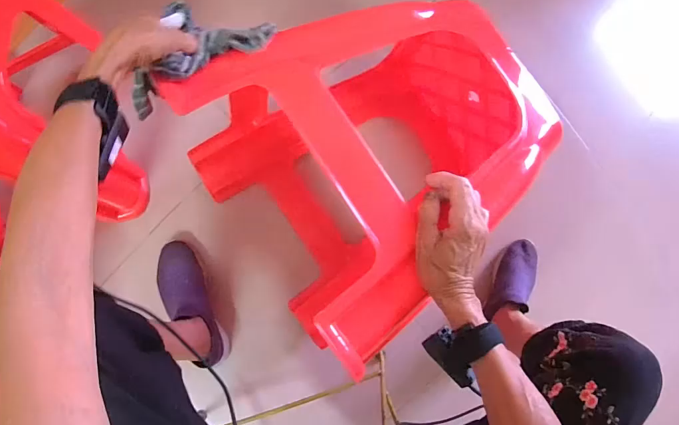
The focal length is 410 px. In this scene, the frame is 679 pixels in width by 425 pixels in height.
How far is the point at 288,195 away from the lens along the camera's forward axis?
0.740m

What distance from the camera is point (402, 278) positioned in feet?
1.336

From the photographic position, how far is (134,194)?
28.41 inches

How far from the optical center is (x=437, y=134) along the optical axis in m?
0.789

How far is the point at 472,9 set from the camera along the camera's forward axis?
1.780 ft

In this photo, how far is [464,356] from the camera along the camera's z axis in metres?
0.374

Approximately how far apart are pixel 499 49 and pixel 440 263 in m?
0.352

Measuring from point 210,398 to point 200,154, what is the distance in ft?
1.511

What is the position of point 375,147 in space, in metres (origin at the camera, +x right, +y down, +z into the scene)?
(0.071, -0.128, 0.799)

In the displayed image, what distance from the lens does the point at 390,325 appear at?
0.404 metres

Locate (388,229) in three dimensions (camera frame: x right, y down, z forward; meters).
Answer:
(0.048, 0.016, 0.402)

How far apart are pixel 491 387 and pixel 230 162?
0.561 m

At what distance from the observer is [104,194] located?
70.6 cm

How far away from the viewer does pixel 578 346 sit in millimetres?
387

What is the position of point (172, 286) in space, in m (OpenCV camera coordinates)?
(-0.289, 0.124, 0.660)

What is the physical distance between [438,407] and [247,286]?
0.417 meters
